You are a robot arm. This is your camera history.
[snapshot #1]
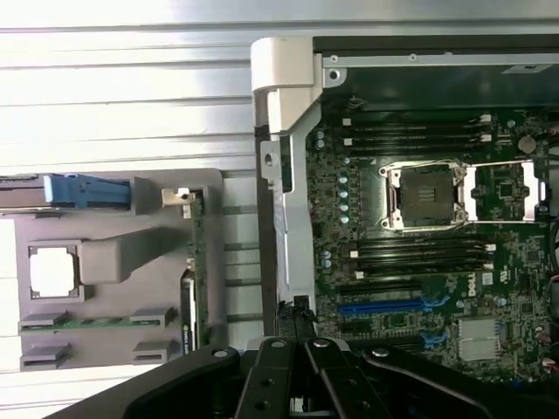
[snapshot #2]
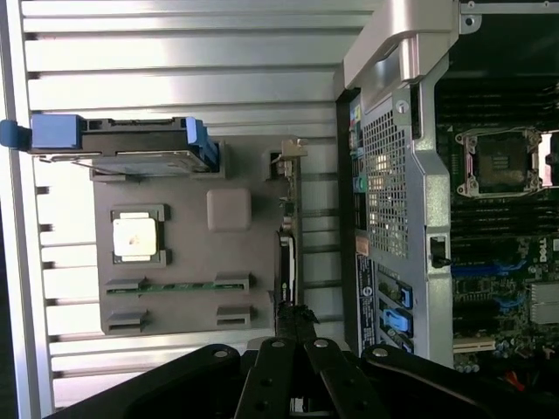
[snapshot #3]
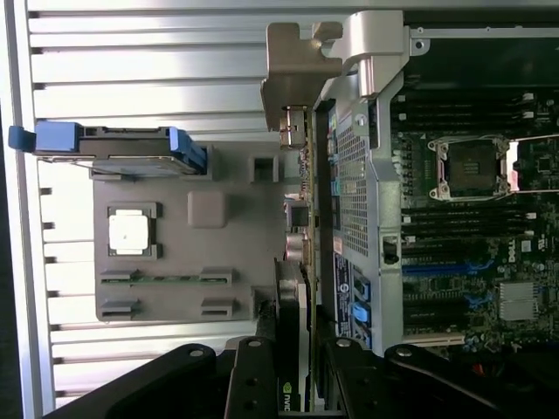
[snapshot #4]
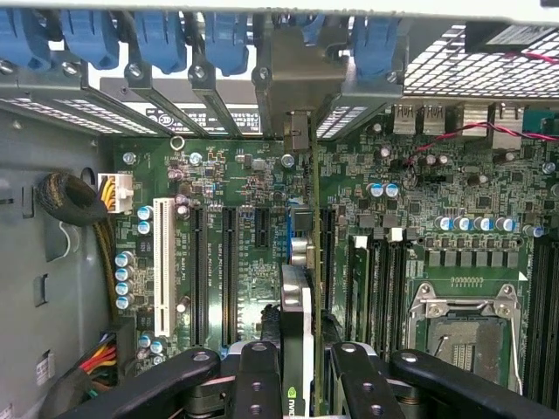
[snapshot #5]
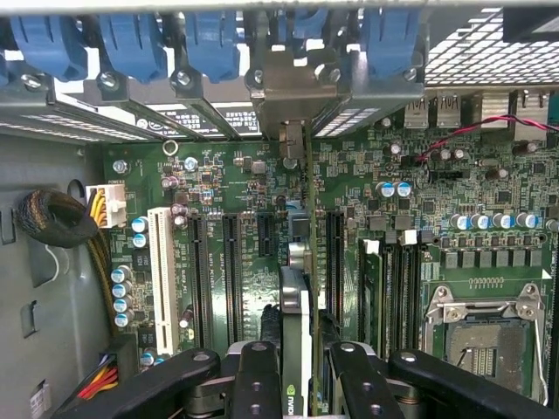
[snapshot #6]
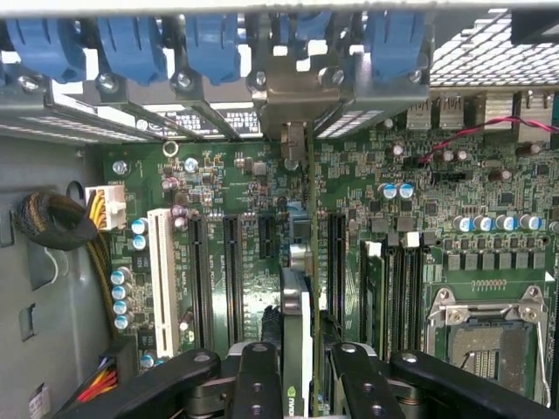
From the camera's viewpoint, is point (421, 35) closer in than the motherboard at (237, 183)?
Yes
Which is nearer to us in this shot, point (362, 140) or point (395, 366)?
Point (395, 366)
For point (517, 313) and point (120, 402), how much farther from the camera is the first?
5.3 inches
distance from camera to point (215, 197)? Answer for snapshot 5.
8.1 inches
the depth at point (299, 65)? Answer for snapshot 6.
3.5 inches
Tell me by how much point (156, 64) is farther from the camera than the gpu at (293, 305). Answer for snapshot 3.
10.4 inches
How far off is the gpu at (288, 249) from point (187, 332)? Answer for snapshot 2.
6.6 inches
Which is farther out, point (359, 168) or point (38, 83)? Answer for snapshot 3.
Point (38, 83)
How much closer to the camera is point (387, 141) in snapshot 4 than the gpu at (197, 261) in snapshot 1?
3.1 inches
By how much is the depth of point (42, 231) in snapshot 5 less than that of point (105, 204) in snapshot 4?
1.8 inches
